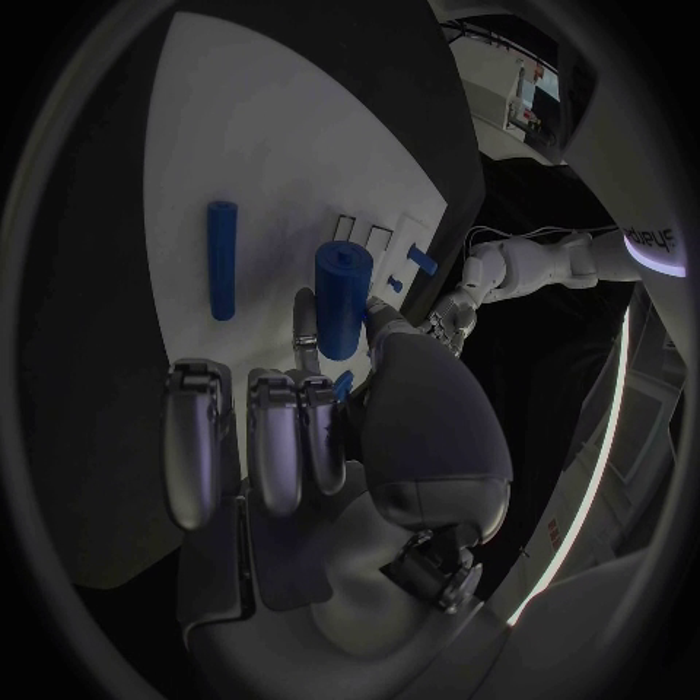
farther one between the surface at (304, 274) and the surface at (441, 210): The surface at (441, 210)
the blue rod at (220, 258) distance to camera: 8.0 centimetres
measured depth of the surface at (289, 295): 14.9 centimetres
the surface at (411, 226) distance from lens: 22.7 centimetres
the surface at (503, 220) vs the surface at (255, 199) farther: The surface at (503, 220)
depth reading for the surface at (311, 146): 9.2 centimetres
